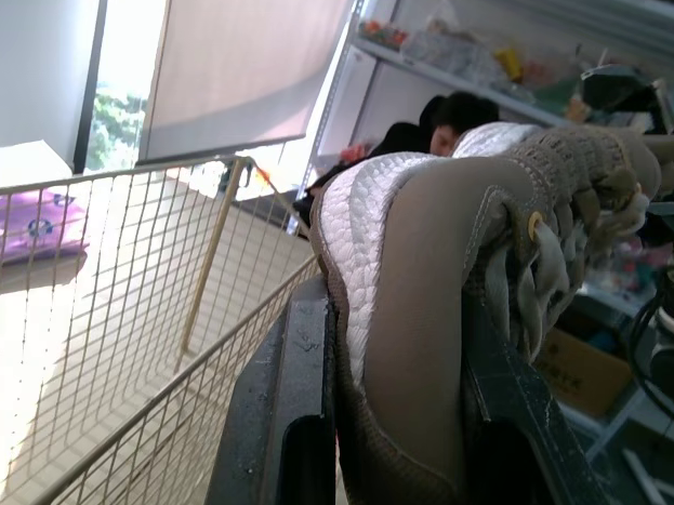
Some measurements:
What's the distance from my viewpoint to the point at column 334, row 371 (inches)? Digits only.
2.5

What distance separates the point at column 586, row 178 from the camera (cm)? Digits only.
12.9

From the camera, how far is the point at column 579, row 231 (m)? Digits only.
0.127

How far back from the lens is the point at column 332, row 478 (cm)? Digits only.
5.8

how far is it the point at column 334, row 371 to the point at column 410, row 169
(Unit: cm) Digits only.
4.2

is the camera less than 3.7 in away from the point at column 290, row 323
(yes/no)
Yes

